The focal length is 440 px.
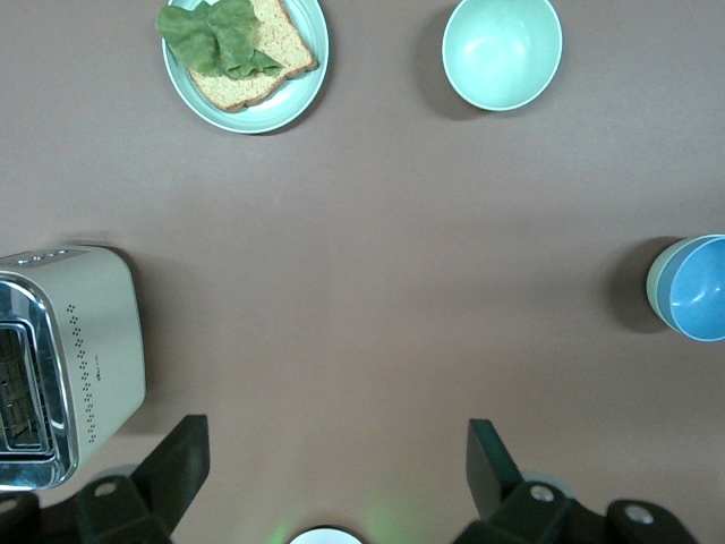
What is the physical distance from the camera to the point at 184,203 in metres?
0.588

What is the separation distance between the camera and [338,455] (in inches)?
26.45

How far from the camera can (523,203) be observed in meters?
0.584

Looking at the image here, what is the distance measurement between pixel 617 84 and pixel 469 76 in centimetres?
19.2

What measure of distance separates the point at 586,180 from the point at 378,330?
34.3 cm

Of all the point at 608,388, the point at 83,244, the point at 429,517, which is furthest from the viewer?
the point at 429,517

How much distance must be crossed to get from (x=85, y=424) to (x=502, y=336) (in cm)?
53.5

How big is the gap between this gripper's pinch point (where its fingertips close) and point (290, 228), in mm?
458

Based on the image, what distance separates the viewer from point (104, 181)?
0.582 meters

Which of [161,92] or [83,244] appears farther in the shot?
[83,244]

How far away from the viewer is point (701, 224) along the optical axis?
1.932 ft

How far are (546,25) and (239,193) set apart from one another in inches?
16.69

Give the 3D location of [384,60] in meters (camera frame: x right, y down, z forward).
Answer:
(0.023, -0.270, 0.547)

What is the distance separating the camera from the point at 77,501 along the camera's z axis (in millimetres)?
101

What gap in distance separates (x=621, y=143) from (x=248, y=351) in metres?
0.580

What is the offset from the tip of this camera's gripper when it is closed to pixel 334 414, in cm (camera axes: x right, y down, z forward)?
(-3.7, 14.3, 49.2)

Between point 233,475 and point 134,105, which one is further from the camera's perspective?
point 233,475

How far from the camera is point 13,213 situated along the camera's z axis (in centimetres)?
59.2

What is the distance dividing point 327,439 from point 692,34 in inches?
28.47

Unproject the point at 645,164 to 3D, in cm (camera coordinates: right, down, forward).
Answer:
(36.6, -14.7, 57.1)

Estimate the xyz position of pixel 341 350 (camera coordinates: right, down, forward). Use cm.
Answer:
(-3.5, 10.6, 63.3)

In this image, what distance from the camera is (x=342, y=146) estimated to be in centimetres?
57.0

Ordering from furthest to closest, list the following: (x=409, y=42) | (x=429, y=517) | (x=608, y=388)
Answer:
(x=429, y=517), (x=608, y=388), (x=409, y=42)

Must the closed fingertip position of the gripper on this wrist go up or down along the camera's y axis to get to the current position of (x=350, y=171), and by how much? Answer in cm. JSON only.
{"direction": "up", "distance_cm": 20.0}

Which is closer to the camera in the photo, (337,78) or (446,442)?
(337,78)

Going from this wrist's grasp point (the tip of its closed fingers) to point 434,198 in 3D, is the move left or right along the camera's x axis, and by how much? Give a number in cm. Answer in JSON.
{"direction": "right", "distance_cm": 10.1}

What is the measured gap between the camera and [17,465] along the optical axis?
0.479 metres
